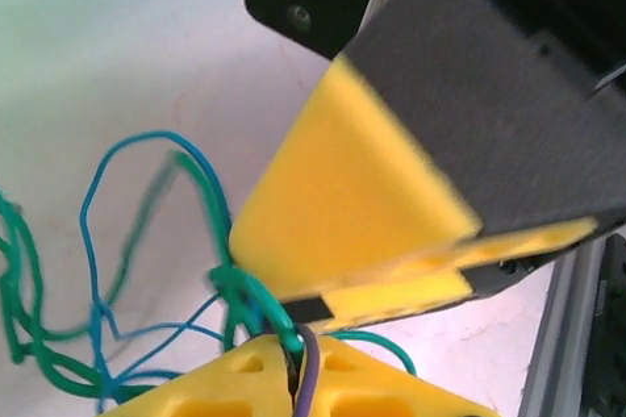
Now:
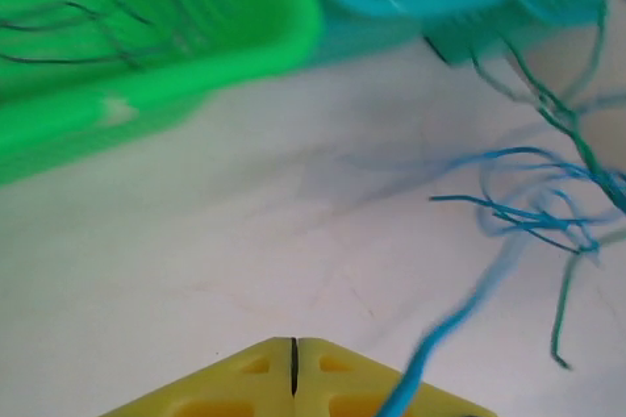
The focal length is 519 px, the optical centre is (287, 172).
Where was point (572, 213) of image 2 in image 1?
hidden
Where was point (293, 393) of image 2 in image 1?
on the gripper
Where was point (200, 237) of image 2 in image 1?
out of view
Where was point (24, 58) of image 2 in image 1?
out of view
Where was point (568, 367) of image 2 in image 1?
hidden
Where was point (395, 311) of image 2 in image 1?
hidden
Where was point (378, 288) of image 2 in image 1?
[235, 188]
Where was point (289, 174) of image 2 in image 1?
[114, 84]
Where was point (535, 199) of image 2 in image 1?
hidden
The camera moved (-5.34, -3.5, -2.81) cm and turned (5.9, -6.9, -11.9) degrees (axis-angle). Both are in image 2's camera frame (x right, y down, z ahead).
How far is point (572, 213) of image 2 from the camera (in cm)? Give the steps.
Match in image 1: hidden, so can't triangulate
Depth ≈ 50.3 cm
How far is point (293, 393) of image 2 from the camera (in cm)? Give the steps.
Match in image 1: it moves with the camera, so can't triangulate
Depth ≈ 7.1 cm
